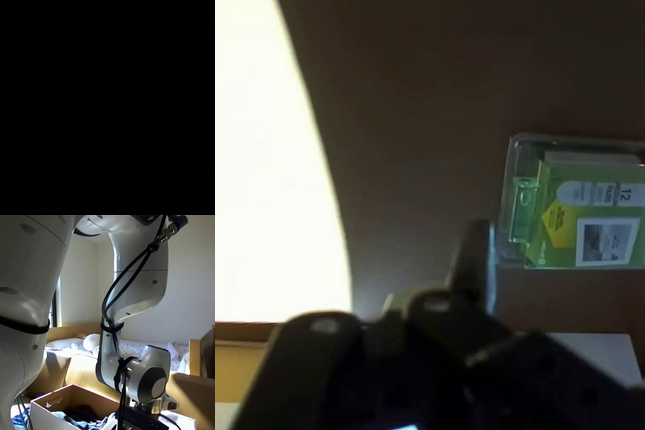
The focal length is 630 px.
Give the depth of the green pack @ (588,206) relative to the camera. I need it in centimeters. -> Around 42.3 cm.
Give the depth of pixel (583,172) relative to the camera. I need it in centimeters. -> Around 41.2 cm.
Give the depth of pixel (543,323) relative to the camera. I need it in centimeters. -> Around 48.5 cm.
Give the depth of pixel (535,66) relative to the camera. I need it in centimeters. -> Around 40.8 cm.
Give the depth of pixel (239,18) relative to the camera. I need it in centimeters. -> Around 40.3 cm.
Give the depth of pixel (487,26) relative to the camera. I need it in centimeters. -> Around 40.0 cm.
What's the range from the camera to pixel (260,338) in centimeters? -> Around 48.1 cm.
